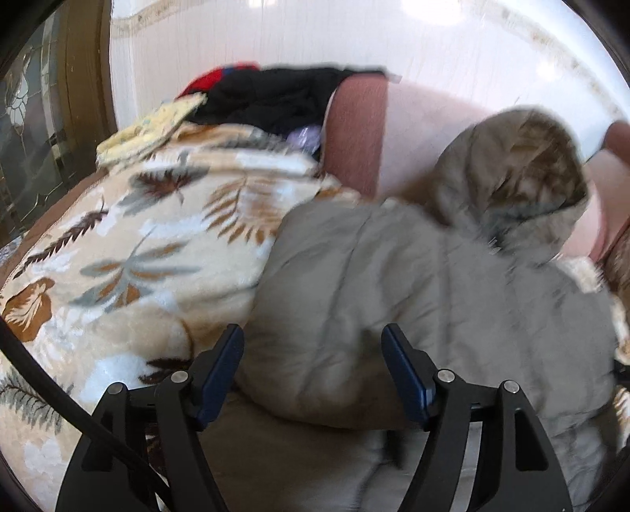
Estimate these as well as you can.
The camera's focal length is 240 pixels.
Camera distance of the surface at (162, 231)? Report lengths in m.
0.258 metres

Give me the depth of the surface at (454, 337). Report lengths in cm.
11.4 centimetres

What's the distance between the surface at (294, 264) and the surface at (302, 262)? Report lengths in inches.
0.2 inches

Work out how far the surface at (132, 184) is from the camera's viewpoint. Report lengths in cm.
31.5 centimetres

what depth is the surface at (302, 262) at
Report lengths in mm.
158 millimetres

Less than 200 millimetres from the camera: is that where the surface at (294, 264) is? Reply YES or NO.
YES

